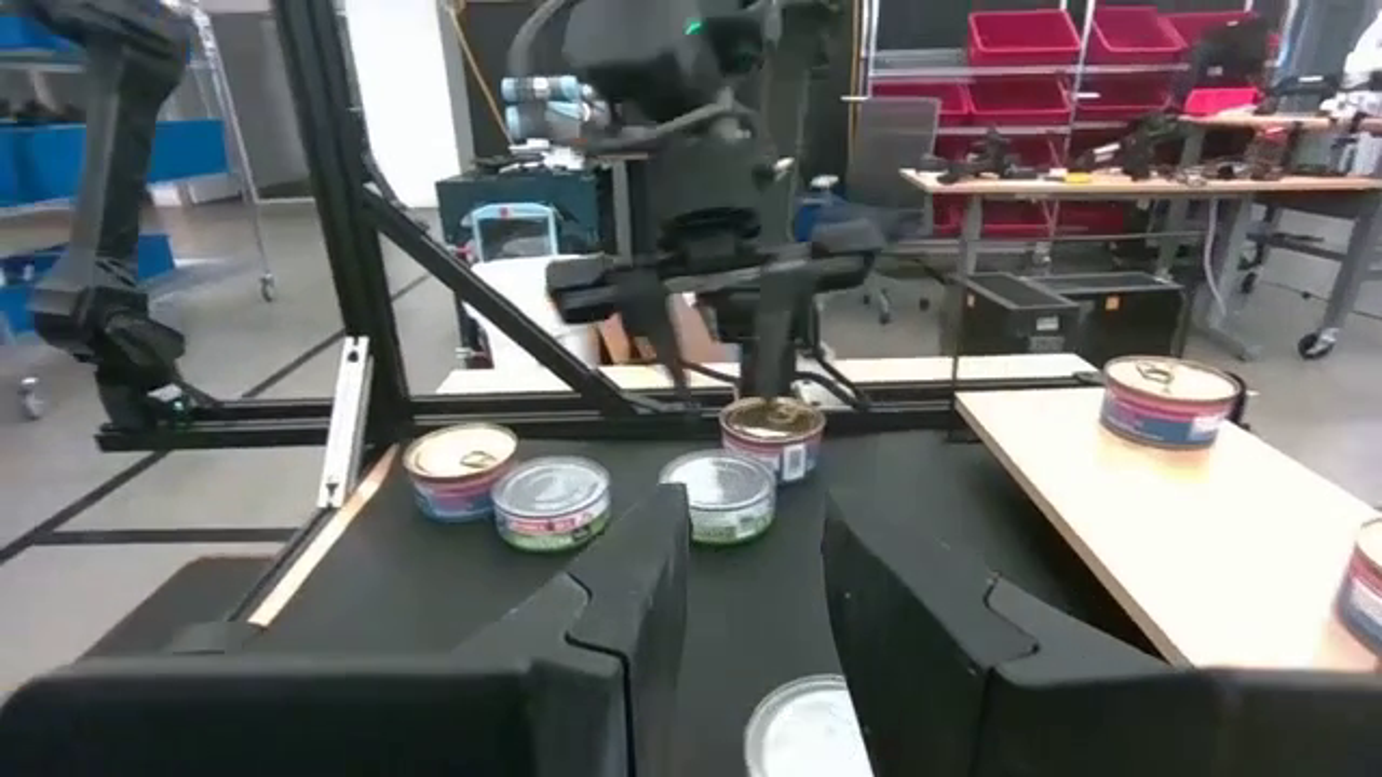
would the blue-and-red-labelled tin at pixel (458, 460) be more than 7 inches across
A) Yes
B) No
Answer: B) No
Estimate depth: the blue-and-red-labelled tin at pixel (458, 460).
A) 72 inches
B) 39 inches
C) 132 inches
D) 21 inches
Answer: D) 21 inches
